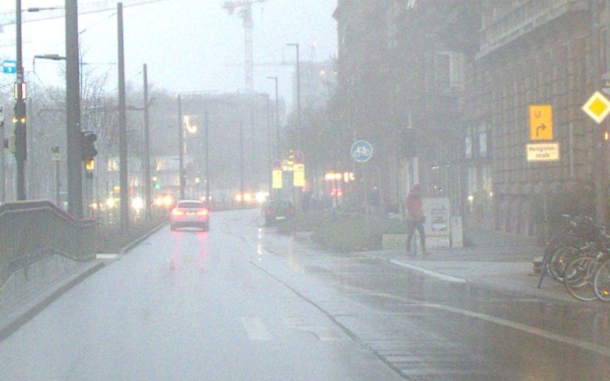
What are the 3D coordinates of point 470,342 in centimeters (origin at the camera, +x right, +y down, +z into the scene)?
(285, 260, 4440)

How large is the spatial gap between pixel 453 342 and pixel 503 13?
18.7 ft

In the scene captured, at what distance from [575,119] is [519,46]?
219 centimetres

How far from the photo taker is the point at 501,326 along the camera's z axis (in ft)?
151

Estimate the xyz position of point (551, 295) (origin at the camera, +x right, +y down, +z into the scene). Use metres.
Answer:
(4.25, 1.78, 44.38)

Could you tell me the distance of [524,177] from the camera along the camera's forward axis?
4615 centimetres

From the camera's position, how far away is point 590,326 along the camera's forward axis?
44.3 metres

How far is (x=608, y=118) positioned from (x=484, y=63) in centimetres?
292

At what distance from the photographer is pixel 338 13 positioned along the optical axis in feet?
146

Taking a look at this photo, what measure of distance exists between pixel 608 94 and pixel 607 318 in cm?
381

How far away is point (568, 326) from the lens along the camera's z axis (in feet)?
151

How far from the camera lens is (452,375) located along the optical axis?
46221 mm

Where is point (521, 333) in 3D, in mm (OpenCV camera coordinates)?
(3752, 2464, 44676)

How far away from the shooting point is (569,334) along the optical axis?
145ft

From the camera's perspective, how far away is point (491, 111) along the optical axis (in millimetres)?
46181

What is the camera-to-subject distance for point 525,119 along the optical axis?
4614cm
